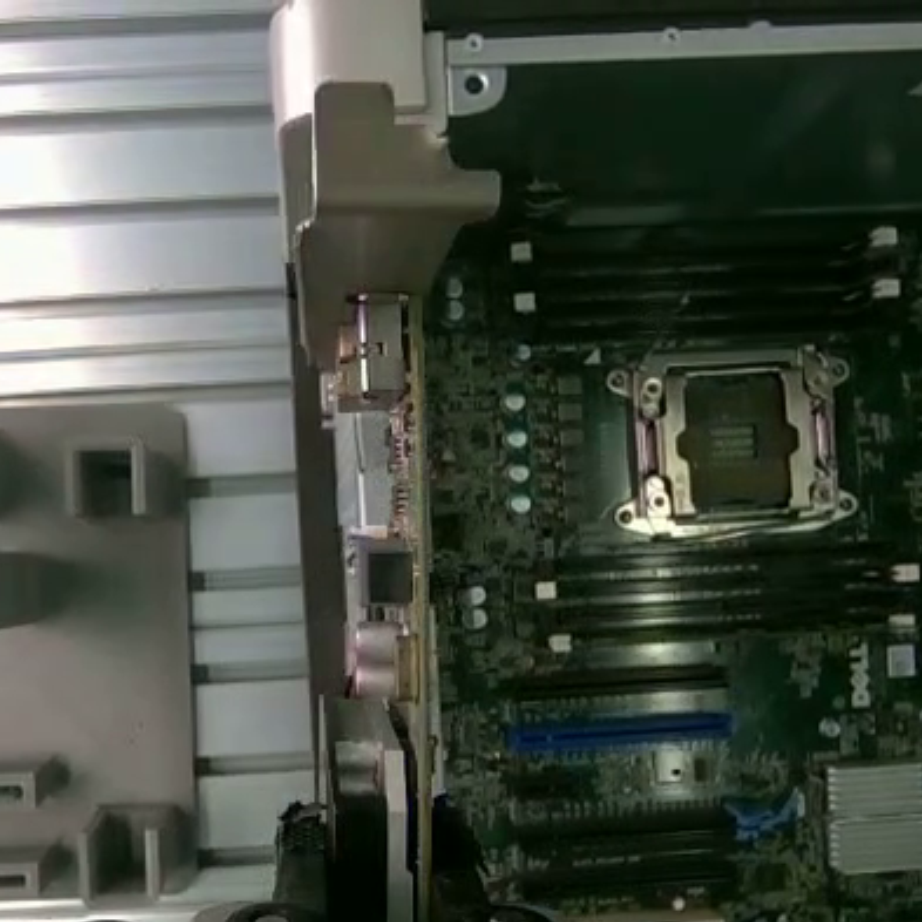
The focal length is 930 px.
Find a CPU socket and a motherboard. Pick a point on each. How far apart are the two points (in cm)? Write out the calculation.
CPU socket: at (737, 458), depth ≈ 37.9 cm
Motherboard: at (751, 503), depth ≈ 37.9 cm
Difference across the image ≈ 1.9 cm
Depth difference = 37.9 − 37.9 = 0.0 cm
Total distance = √(difference across the image² + depth difference²) = √(1.9² + 0.0²) = 1.9 cm
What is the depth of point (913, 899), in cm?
38.5
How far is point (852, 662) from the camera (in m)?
0.38
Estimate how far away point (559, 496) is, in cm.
37.9
